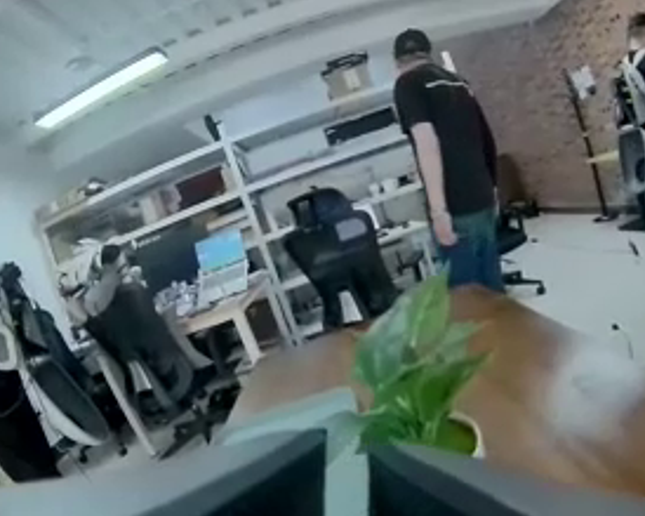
Q: How far is pixel column 109, row 104 from where the picture was taken (cm)? A rough figure will do. Spell it out.
A: three hundred eighteen centimetres
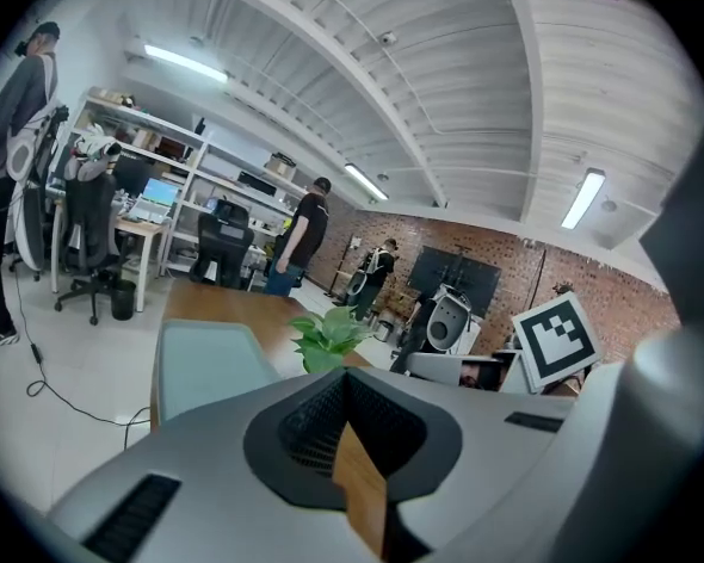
Q: How far is pixel column 272, row 320 from where the picture was taken (cm)? A rough figure will do. Spell it out.
A: sixty-two centimetres
